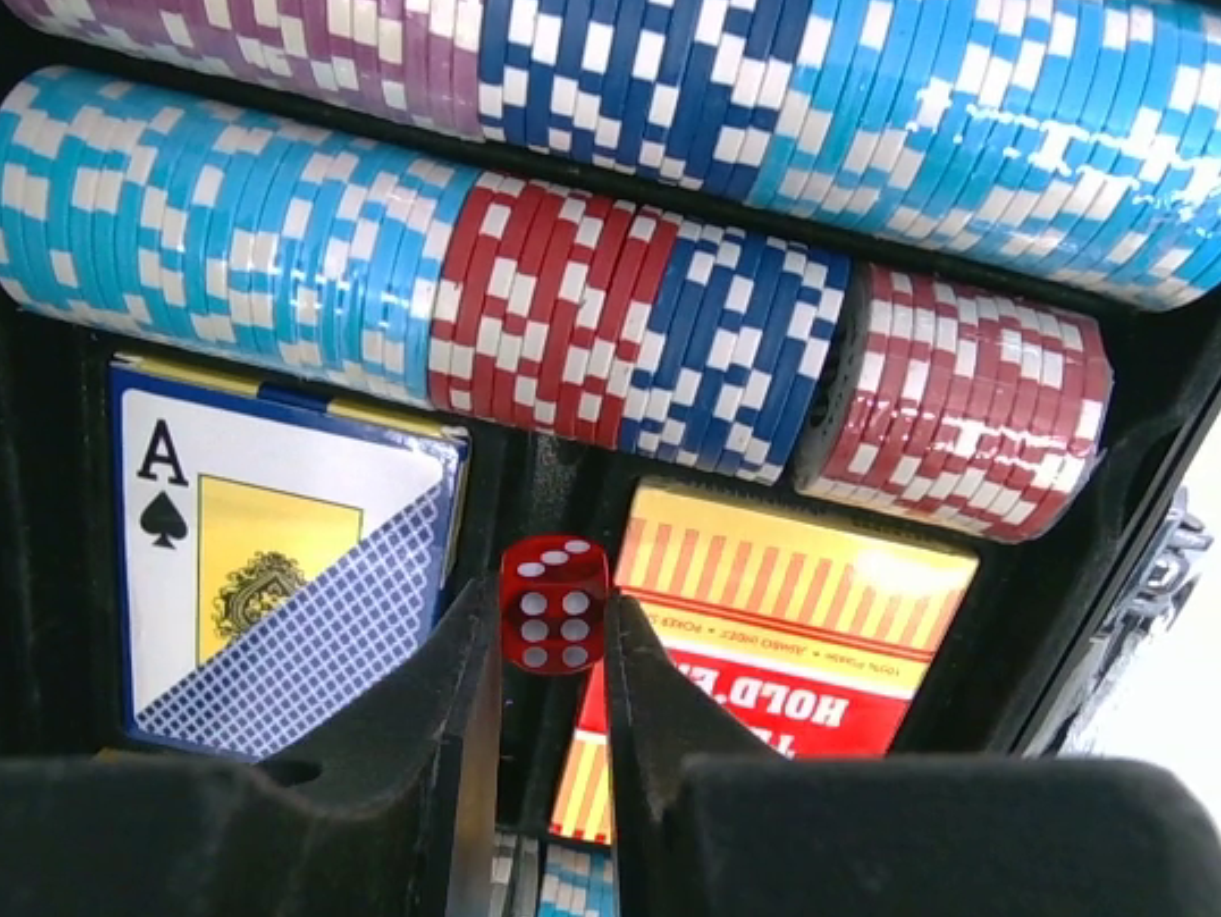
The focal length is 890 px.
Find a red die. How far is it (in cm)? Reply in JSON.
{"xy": [554, 575], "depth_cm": 14.6}
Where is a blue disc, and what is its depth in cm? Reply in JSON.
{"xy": [756, 116], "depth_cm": 11.5}
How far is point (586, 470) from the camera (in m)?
0.167
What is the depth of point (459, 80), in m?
0.117
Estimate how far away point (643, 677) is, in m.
0.104
